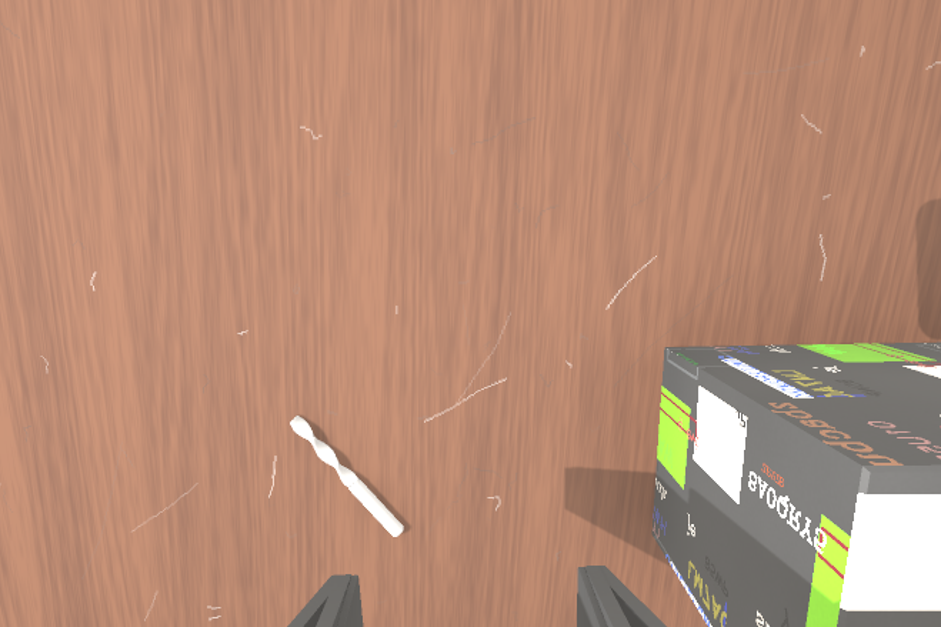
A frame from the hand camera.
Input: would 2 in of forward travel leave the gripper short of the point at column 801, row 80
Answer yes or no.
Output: yes
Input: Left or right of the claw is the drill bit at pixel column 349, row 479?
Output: left
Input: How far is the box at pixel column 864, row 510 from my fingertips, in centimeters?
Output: 7.3
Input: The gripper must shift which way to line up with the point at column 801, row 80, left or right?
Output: right
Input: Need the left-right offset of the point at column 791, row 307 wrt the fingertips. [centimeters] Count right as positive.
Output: 10.7
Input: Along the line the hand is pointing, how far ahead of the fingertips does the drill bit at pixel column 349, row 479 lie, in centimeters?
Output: 7.5
